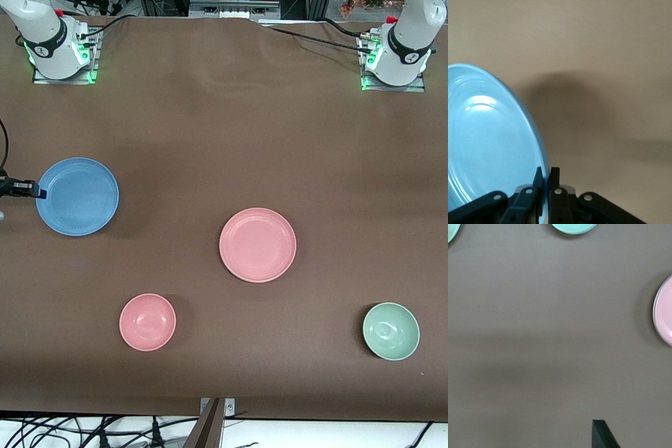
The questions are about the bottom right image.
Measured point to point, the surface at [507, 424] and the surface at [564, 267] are 0.43 m apart.
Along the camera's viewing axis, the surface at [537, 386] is 0.67 m out.
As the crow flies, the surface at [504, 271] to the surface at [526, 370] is 0.25 m.
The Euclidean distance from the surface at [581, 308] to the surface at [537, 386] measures 0.23 m.
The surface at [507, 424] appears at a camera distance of 0.69 m.
